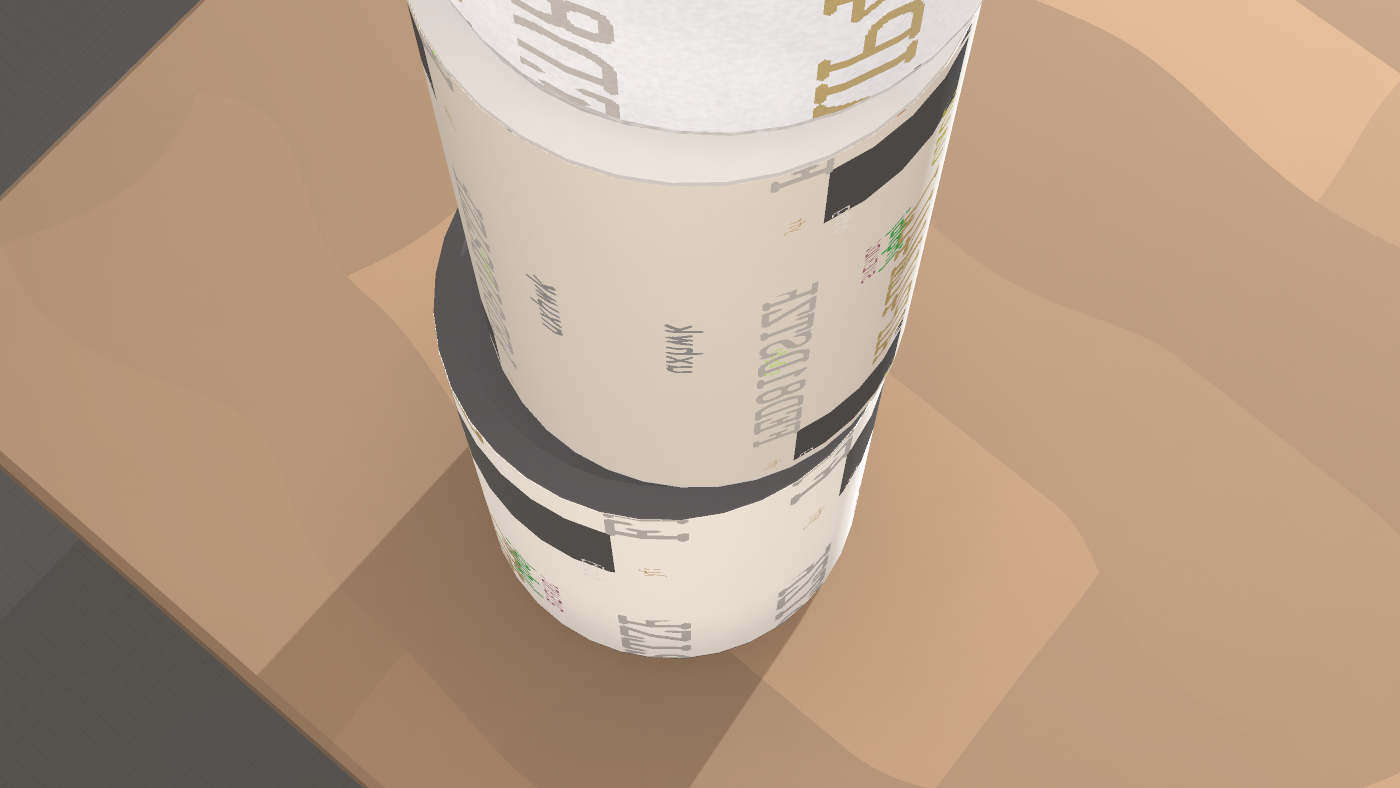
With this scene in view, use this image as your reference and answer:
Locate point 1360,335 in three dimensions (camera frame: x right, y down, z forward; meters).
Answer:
(0.137, -0.012, 0.484)

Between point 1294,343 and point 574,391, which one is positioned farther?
point 1294,343

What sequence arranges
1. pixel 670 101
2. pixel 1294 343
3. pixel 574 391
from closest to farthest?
1. pixel 670 101
2. pixel 574 391
3. pixel 1294 343

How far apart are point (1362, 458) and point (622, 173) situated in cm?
27.2

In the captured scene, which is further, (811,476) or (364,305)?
(364,305)

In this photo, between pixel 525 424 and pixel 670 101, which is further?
pixel 525 424

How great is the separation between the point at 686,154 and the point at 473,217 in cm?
5.7

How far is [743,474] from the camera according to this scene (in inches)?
13.82

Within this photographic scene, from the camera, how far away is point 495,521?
43.7 cm

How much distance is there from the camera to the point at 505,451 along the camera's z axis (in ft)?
1.196

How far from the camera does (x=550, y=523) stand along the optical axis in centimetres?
38.4

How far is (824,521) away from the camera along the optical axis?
1.338ft

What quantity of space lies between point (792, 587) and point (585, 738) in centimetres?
5.5

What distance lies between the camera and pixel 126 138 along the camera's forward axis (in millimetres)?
499

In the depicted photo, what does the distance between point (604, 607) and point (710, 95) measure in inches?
8.17

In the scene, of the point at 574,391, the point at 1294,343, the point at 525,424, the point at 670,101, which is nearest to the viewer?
the point at 670,101

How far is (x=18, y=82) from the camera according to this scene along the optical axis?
1487 mm

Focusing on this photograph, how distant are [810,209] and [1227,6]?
27.6 centimetres

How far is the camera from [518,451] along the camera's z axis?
0.363 metres

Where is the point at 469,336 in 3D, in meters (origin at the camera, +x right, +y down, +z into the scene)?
(-0.036, -0.009, 0.367)

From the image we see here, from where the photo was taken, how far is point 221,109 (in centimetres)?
50.1

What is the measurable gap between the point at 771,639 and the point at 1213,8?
17.0 cm

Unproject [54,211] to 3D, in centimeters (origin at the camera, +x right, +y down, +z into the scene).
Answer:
(-13.6, -3.8, 49.3)
